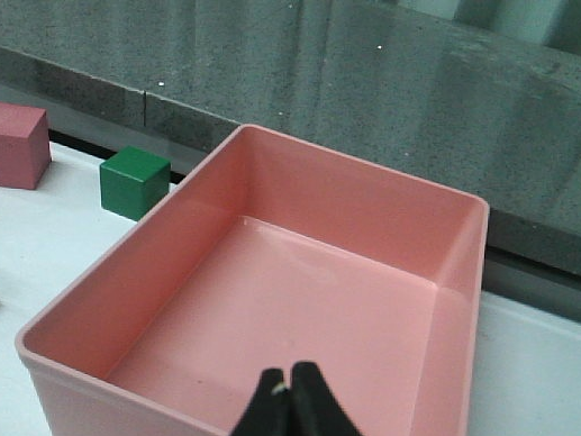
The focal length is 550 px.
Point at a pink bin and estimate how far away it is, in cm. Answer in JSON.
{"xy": [293, 250], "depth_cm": 55.0}
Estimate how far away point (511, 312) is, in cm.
54.4
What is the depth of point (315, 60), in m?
0.717
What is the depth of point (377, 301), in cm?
51.3
